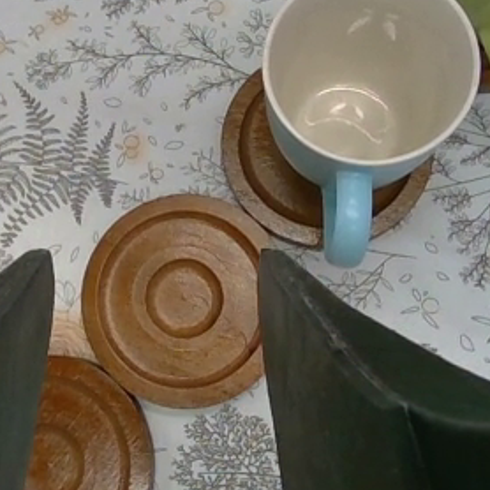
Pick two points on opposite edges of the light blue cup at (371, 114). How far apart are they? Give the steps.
Physical size ≈ 7.7 cm
Edge pixels: (266, 38), (431, 157)
Apparent size = √((431 - 266)² + (157 - 38)²) = 203 px
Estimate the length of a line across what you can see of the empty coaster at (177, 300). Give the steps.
Physical size ≈ 10.8 cm
Edge pixels: (171, 408), (174, 196)
Apparent size = √((174 - 171)² + (408 - 196)²) = 212 px
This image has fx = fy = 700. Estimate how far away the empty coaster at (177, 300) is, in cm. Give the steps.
Depth = focal length × physical size / apparent size = 700 × 10.8 / 212 = 35.7 cm
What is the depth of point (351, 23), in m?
0.302
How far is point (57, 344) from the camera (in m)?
0.374
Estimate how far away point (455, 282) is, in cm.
34.7
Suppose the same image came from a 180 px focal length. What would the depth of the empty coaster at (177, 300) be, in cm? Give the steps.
Depth = focal length × physical size / apparent size = 180 × 10.8 / 212 = 9.2 cm
